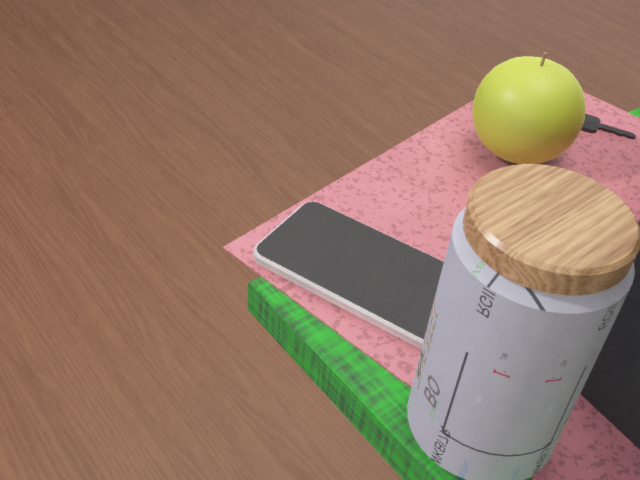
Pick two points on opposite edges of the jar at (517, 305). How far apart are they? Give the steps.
True span ≈ 16.0 cm
Endpoints: (442, 466), (580, 174)
Span in the image = √((580 − 442)² + (466 − 174)²) = 323 px
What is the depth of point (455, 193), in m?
0.599
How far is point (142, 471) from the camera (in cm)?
120.0
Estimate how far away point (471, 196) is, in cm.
34.9
